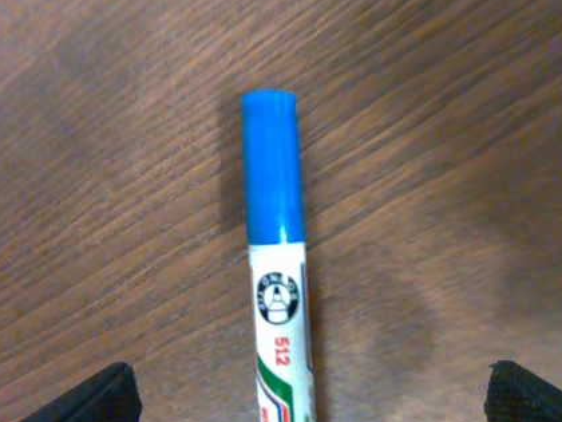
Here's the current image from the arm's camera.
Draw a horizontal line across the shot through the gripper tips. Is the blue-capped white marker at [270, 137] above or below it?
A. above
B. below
A
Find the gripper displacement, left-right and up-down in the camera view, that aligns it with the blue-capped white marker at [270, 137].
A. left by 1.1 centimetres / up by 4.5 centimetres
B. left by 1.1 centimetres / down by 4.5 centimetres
A
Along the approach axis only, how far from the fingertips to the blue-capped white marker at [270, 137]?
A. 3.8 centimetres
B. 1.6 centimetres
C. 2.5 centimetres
A
